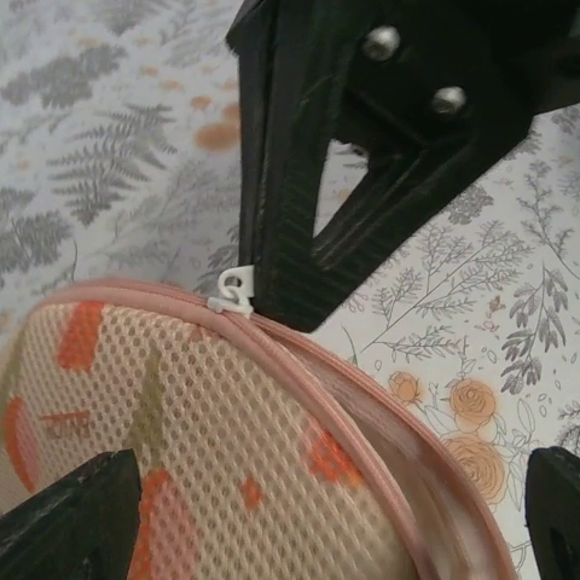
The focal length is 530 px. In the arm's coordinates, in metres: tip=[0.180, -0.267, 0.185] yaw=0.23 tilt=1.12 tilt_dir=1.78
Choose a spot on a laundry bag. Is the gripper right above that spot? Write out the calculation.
Laundry bag: at (206, 446)
Spot straight below the gripper: (330, 488)
Error right in the picture ~ -0.026 m
Error up in the picture ~ 0.010 m
Picture right, in the arm's axes = (cos(yaw), sin(yaw)) = (cos(0.23), sin(0.23)) = (0.974, 0.228)
Picture up, in the arm's axes = (-sin(yaw), cos(yaw)) = (-0.228, 0.974)
Move = error right * picture right + error up * picture up = -0.026 * (0.974, 0.228) + 0.010 * (-0.228, 0.974) = (-0.028, 0.004) m
New position = tip + move = (0.180, -0.267) + (-0.028, 0.004) = (0.152, -0.263) m
Distance to move = sqrt((-0.028)**2 + 0.004**2) = 0.028 m
Lined up (within 0.02 m)? 0.028 >= 0.02, so no
